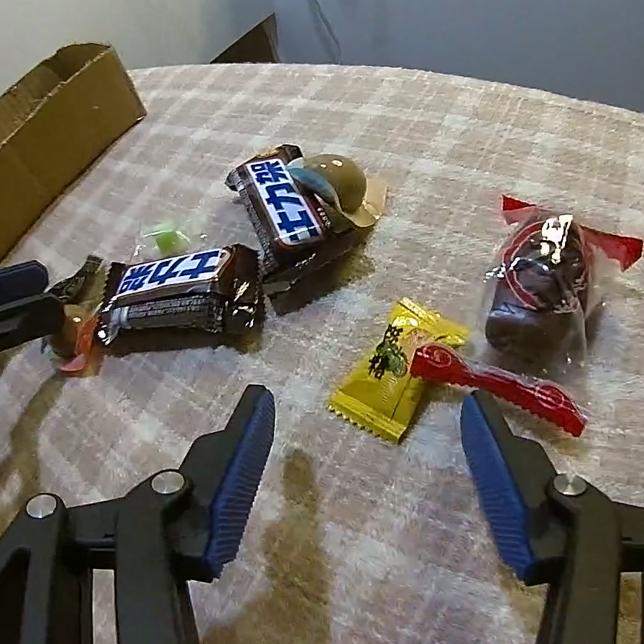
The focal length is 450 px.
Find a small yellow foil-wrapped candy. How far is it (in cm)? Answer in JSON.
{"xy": [381, 394], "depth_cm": 13.8}
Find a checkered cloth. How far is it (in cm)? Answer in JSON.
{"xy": [353, 641], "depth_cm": 9.8}
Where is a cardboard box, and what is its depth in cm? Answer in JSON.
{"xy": [34, 141], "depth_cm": 21.9}
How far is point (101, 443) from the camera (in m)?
0.147
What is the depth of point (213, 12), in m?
0.581
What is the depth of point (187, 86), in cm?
29.8
